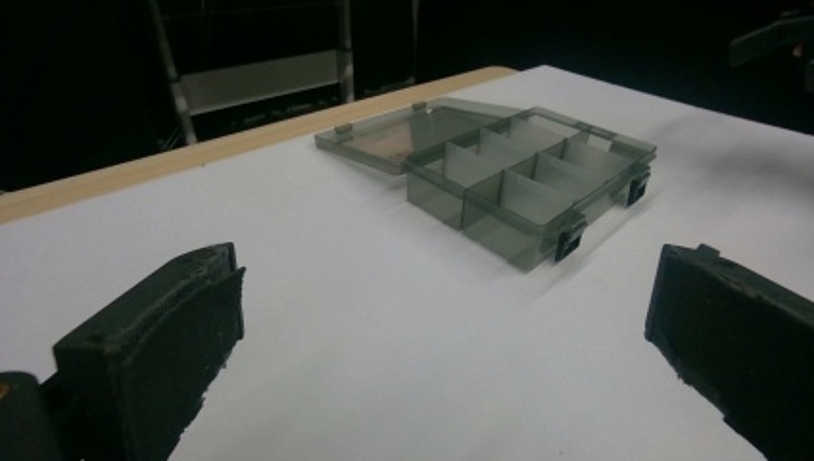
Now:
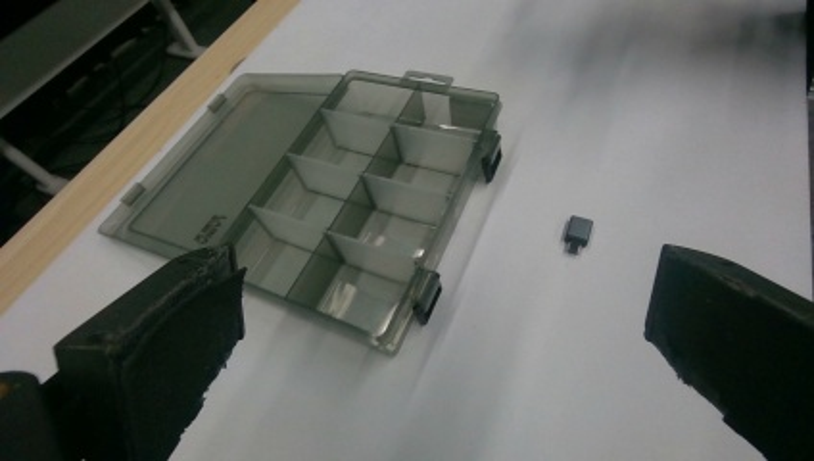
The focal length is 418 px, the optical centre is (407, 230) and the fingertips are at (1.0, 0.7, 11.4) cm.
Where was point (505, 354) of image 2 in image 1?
[625, 305]
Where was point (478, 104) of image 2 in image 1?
[635, 151]
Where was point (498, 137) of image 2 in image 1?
[647, 173]
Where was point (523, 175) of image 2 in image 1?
[658, 213]
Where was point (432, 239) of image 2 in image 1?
[590, 196]
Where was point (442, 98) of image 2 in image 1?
[605, 142]
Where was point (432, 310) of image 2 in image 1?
[567, 255]
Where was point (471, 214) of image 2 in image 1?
[609, 219]
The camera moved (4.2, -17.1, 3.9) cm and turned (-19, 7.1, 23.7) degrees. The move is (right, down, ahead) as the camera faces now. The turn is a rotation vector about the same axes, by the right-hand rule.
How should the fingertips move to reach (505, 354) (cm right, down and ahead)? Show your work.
Same point in image 1: (625, 305)
Lens distortion: small
Without the rotation = (625, 305) rotated by (19, -7.1, -23.7) degrees = (552, 87)
Shift in y = 87 - 354 = -267 px
Pixels from centre = 87 - 230 = -143 px
Depth = (focal length * move down - pixels from centre * move ahead) / shift = (418 * (-17.1) - (-143) * 3.9) / (-267) = (-7147.8 - (-557.7)) / (-267) = -6590.1 / (-267) = 24.7 cm
Right of the camera = (x - centre x) * depth / focal length = (505 - 407) * 24.7 / 418 = 5.8 cm
Down from the camera = (y - centre y) * depth / focal length = (354 - 230) * 24.7 / 418 = 7.3 cm
Offset = (right, down, depth) - fingertips = (5.8, 7.3, 24.7) - (1.0, 0.7, 11.4) = (4.8, 6.6, 13.3) cm
Between the fingers? no
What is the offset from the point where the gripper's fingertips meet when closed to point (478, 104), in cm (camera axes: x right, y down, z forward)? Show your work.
Same point in image 1: (635, 151)
Lens distortion: small
Without the rotation = (635, 151) rotated by (19, -7.1, -23.7) degrees = (518, -85)
Shift in y = -85 - 104 = -189 px
Pixels from centre = -85 - 230 = -315 px
Depth = (focal length * move down - pixels from centre * move ahead) / shift = (418 * (-17.1) - (-315) * 3.9) / (-189) = (-7147.8 - (-1228.5)) / (-189) = -5919.3 / (-189) = 31.3 cm
Right of the camera = (x - centre x) * depth / focal length = (478 - 407) * 31.3 / 418 = 5.3 cm
Down from the camera = (y - centre y) * depth / focal length = (104 - 230) * 31.3 / 418 = -9.4 cm
Offset = (right, down, depth) - fingertips = (5.3, -9.4, 31.3) - (1.0, 0.7, 11.4) = (4.3, -10.1, 19.9) cm
Between the fingers? no
